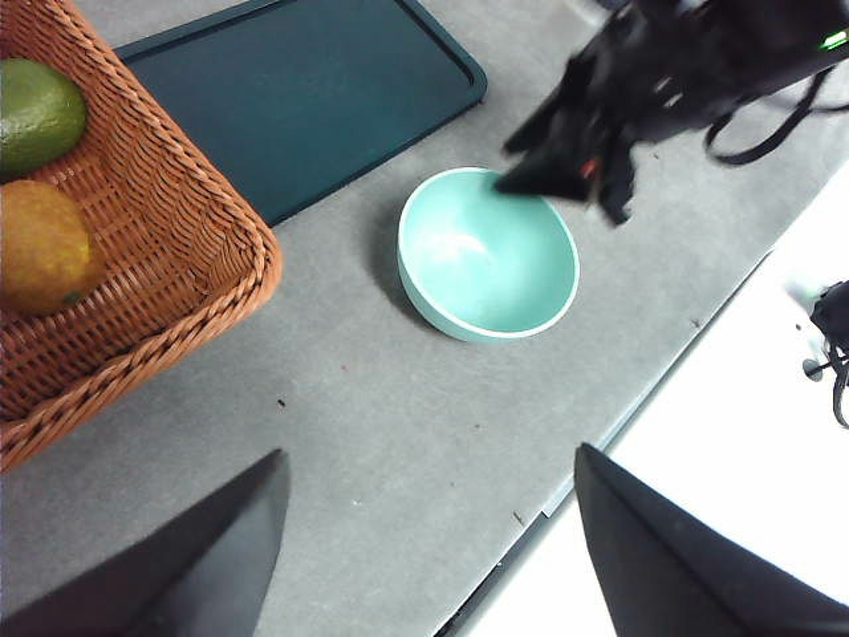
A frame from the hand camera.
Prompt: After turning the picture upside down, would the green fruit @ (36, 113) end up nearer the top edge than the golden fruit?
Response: no

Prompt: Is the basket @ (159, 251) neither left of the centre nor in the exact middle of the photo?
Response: no

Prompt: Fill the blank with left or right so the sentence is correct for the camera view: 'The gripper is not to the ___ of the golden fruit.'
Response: left

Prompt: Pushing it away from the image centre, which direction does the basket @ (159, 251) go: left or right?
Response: left

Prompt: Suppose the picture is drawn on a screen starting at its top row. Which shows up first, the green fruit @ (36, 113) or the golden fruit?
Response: the green fruit

